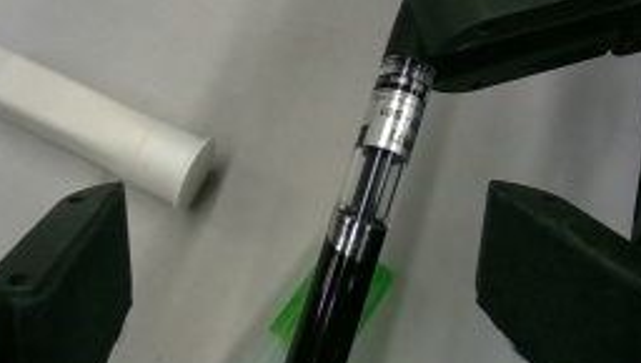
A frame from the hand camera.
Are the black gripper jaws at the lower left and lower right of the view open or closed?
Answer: Open, with a gap between them
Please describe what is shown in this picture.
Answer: A black pen-like object with a transparent section is seen between the jaws of a black gripper, with a white cylindrical object to the left and a bright green item partly hidden behind the pen-like object, against a pale surface.
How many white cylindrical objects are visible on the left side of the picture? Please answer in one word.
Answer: One
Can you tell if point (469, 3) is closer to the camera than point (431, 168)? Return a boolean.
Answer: True
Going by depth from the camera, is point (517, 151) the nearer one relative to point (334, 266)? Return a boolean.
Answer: False
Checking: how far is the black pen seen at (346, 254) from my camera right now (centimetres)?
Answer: 10.8 cm
